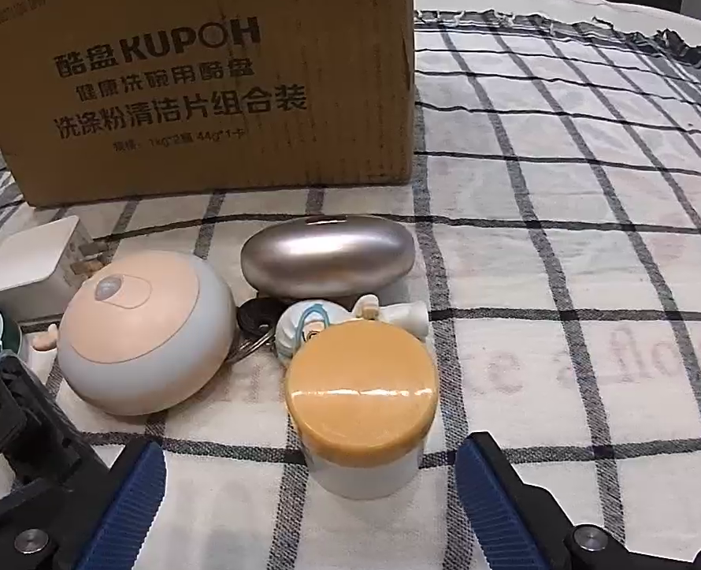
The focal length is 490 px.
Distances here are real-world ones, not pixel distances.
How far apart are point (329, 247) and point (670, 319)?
14.8 cm

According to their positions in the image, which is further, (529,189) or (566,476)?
(529,189)

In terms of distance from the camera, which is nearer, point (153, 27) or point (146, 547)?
point (146, 547)

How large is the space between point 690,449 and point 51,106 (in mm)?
318

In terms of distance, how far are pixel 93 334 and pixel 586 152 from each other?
0.275 metres

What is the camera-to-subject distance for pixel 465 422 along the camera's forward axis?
153 millimetres

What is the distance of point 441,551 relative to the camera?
0.406 ft

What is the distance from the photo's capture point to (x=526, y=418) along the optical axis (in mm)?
152

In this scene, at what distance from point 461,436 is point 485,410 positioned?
1.3 cm

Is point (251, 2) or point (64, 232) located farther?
point (64, 232)

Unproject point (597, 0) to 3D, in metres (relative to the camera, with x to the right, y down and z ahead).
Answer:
(0.381, -0.432, 0.575)

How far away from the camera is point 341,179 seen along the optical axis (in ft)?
0.775

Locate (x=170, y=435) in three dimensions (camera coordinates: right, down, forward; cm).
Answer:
(-6.1, 5.1, 15.3)

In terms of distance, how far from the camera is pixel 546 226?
21.7cm

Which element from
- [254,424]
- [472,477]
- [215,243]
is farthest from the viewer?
[215,243]

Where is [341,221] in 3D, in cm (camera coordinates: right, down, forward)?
(-0.3, -2.3, 17.7)

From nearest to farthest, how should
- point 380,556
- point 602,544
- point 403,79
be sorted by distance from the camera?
point 602,544 → point 380,556 → point 403,79

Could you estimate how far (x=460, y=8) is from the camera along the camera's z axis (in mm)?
490

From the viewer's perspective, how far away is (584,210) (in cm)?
22.5

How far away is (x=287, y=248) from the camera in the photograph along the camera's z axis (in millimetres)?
166

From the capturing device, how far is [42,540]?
0.062 metres

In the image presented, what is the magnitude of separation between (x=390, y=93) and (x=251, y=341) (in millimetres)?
119

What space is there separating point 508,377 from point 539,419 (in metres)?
0.020
